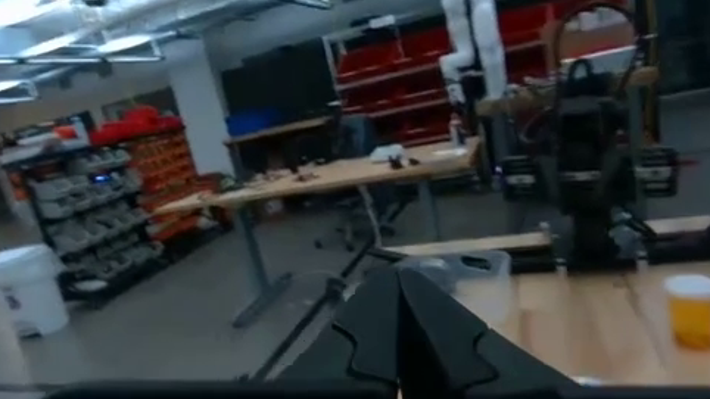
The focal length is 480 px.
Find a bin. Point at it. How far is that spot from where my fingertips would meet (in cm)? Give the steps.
Where the fingertips would meet: at (402, 293), depth ≈ 11.0 cm
Bin: at (19, 271), depth ≈ 346.8 cm
Ahead = object depth − fingertip depth = 346.8 − 11.0 = 335.8 cm
Right of the fingertips ≈ -249.8 cm
Down from the fingertips ≈ 43.1 cm
Total distance = √(ahead² + right² + down²) = √(335.8² + (-249.8)² + 43.1²) = 420.7 cm
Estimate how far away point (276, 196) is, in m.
2.554
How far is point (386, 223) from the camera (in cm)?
405.6
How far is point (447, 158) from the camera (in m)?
2.236
